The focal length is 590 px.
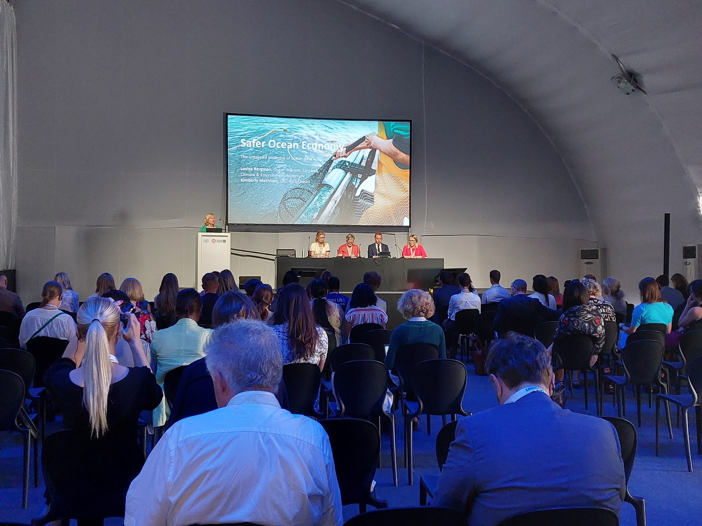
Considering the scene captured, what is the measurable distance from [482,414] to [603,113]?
12.0m

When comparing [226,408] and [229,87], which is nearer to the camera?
[226,408]

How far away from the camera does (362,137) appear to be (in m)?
12.6

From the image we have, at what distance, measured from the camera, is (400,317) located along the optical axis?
9.89 m

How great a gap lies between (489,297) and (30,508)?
20.6 feet

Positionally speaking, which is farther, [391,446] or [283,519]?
[391,446]

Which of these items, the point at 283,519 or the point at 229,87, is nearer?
the point at 283,519

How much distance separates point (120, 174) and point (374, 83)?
5696 mm

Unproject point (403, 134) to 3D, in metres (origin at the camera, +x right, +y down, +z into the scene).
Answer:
(1.15, -2.80, 12.85)

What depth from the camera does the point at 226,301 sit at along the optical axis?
3.02 meters

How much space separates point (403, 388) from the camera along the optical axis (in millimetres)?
4438

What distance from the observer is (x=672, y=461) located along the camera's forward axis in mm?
4062

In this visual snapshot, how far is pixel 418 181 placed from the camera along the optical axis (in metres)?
13.3

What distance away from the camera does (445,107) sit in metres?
13.5

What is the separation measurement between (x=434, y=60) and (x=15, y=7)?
28.2ft

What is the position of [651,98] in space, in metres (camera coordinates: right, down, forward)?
(5.52, -3.02, 10.87)

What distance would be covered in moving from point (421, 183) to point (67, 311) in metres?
8.75

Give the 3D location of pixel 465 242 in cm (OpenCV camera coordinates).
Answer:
(262, -46, 1355)

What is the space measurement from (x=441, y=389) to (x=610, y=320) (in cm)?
258

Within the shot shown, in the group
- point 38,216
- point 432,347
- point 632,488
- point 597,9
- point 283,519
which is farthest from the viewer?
point 38,216

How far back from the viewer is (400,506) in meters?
3.24

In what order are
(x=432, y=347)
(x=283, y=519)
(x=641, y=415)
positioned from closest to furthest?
(x=283, y=519) → (x=432, y=347) → (x=641, y=415)

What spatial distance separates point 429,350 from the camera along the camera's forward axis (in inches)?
171
